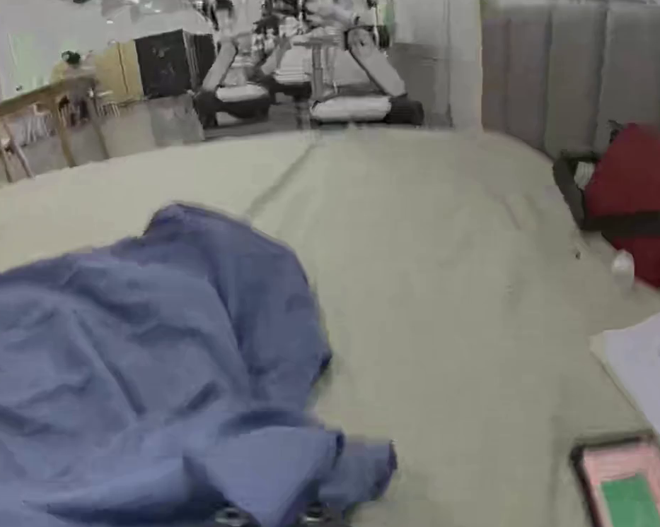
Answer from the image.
In camera coordinates, the spot at pixel <10, 79> has a depth of 4.951 m.
In camera coordinates, the spot at pixel <397, 169> has a depth of 0.703 m.
In camera coordinates, the spot at pixel <76, 231> has a depth of 0.549 m.
In camera coordinates, the spot at pixel <316, 122> has a depth of 2.447 m.
In camera coordinates, the spot at pixel <89, 179> has a depth of 0.820 m.
In camera coordinates, the spot at pixel <30, 237> has a depth of 0.548 m.
The z-distance from the camera to the spot at pixel <22, 19> is 5.034 m.
